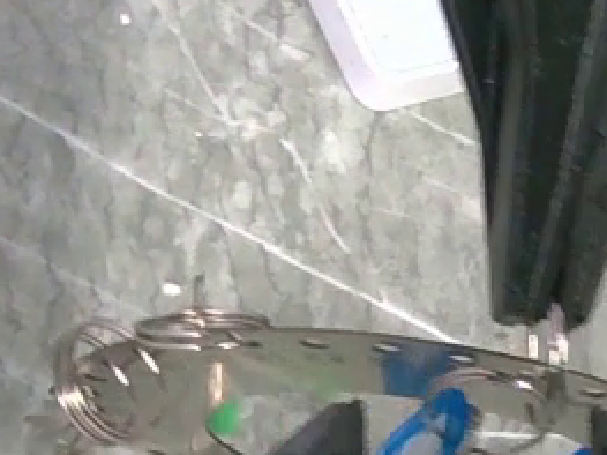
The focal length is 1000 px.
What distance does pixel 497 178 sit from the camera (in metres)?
0.135

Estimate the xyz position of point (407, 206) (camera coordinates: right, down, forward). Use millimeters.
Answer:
(38, -7, 358)

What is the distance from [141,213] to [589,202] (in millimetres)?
230

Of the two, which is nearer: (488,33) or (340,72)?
(488,33)

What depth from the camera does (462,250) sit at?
0.355 m

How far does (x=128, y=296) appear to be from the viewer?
0.325 meters

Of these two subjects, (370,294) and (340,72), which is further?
(340,72)

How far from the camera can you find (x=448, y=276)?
35.0 centimetres

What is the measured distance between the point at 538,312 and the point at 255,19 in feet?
0.857

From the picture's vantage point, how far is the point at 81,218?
1.091 ft

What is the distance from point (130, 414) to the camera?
0.988 ft

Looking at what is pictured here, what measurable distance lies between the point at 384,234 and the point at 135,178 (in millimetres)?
83

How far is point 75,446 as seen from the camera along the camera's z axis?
30.3 centimetres

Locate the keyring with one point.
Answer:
(282, 359)

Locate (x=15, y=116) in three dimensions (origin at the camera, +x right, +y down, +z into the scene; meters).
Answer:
(-0.088, -0.034, 0.343)

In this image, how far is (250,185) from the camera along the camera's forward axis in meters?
0.349

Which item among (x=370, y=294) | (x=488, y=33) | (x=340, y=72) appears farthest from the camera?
(x=340, y=72)
